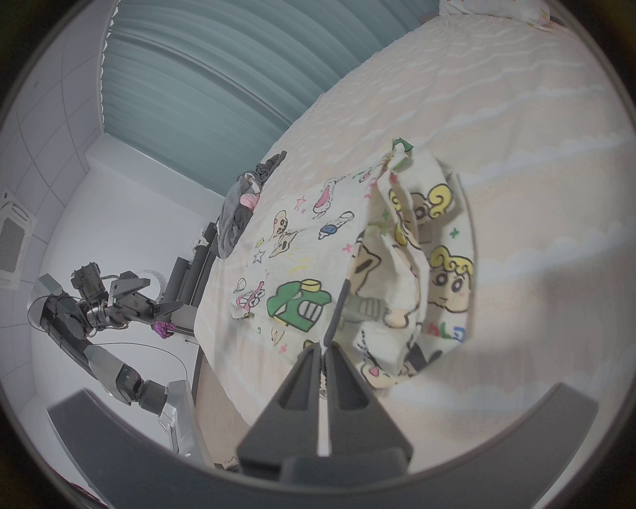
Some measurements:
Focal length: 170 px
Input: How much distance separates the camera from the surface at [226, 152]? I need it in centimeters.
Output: Approximately 163.1 cm.
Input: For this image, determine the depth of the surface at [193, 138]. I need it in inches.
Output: Roughly 56.3 in from the viewpoint.
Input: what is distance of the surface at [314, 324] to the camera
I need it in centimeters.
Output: Approximately 9.8 cm.
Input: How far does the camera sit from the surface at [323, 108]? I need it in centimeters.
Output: Roughly 59.2 cm from the viewpoint.
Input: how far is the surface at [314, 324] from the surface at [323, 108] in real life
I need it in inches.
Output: About 32.7 in, straight-line.
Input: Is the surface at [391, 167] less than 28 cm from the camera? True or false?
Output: True
